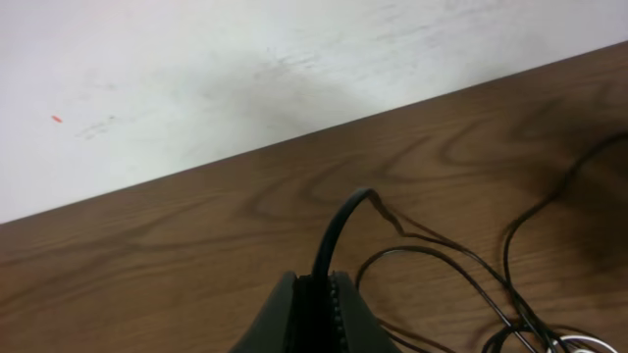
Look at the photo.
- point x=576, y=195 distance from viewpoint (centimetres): 40.0
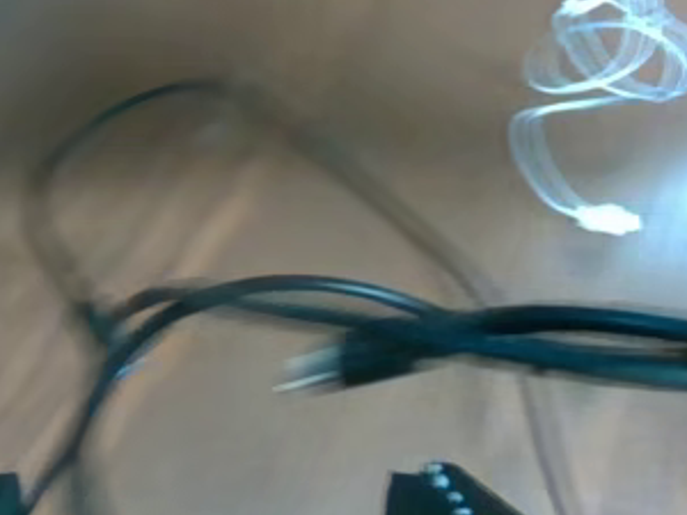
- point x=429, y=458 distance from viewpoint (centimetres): 39.6
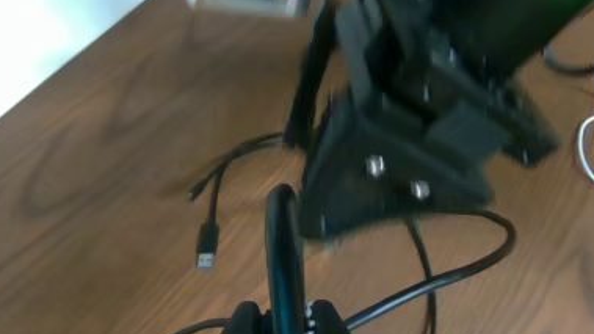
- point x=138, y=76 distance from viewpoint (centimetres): 53.9
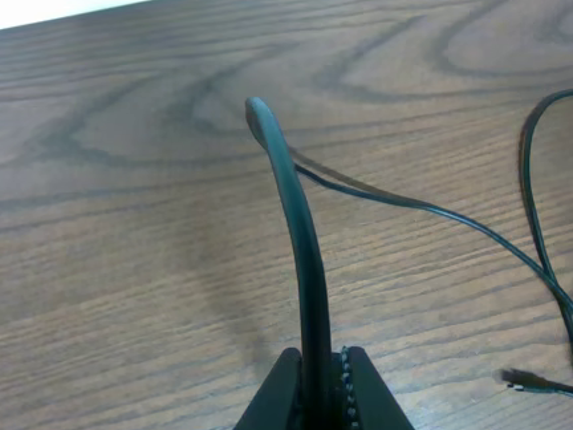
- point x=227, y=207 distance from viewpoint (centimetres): 30.2
